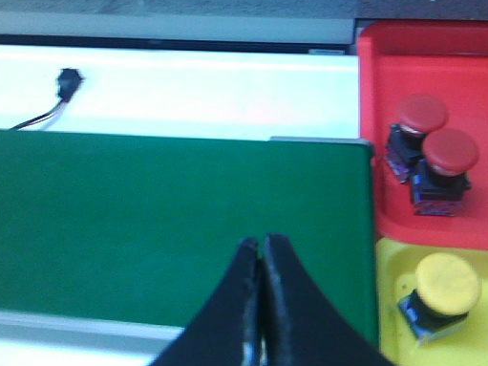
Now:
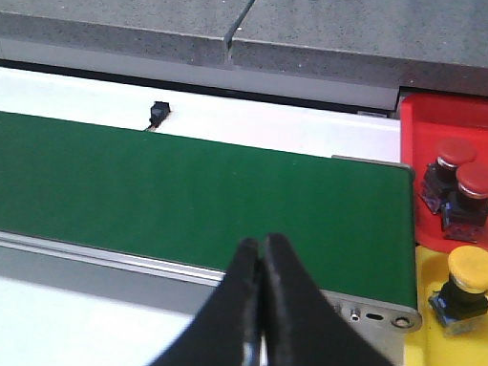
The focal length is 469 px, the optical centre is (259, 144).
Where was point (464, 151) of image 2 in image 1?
[433, 114]
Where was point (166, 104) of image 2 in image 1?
[75, 71]
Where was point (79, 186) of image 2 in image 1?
out of view
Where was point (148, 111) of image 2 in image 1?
[54, 83]
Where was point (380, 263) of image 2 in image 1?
[333, 290]
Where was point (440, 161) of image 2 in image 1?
[404, 128]
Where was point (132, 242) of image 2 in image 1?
[20, 302]
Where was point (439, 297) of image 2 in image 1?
[409, 306]
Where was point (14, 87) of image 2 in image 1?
out of view
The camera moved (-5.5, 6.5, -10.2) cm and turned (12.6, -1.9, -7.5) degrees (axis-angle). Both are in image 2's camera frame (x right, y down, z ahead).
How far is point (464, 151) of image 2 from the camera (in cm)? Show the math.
Same point in image 1: (433, 114)
Lens distortion: small
Without the rotation = (433, 114) rotated by (-12.6, 1.9, 7.5) degrees = (449, 243)
Parallax in y = 243 - 151 = 92 px
Pixels from centre = 243 - 144 = 99 px
Depth = (focal length * move down - pixels from centre * move ahead) / parallax = (469 * 6.5 - 99 * (-10.2)) / 92 = (3048.5 - (-1009.8)) / 92 = 4058.3 / 92 = 44.1 cm
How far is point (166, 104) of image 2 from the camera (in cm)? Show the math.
Same point in image 1: (75, 71)
Lens distortion: small
Without the rotation = (75, 71) rotated by (-12.6, 1.9, 7.5) degrees = (99, 153)
Parallax in x = 99 - 166 = -67 px
Pixels from centre = 99 - 259 = -160 px
Depth = (focal length * move right - pixels from centre * move ahead) / parallax = (469 * (-5.5) - (-160) * (-10.2)) / (-67) = (-2579.5 - 1632) / (-67) = -4211.5 / (-67) = 62.9 cm
